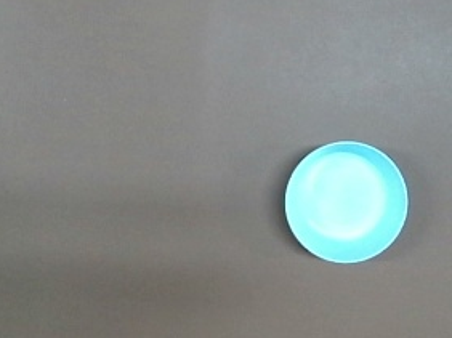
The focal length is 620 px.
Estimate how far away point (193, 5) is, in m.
0.638
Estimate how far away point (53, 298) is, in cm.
66.2
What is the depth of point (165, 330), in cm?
66.4
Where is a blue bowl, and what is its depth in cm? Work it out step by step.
Position in the image: (345, 189)
Edges: (286, 201), (407, 201)
Span in pixels = 407 - 286 = 121 px
Physical span ≈ 12.2 cm
Distance from the camera = focal length · physical span / span in pixels = 620 · 12.2 / 121 = 62.5 cm
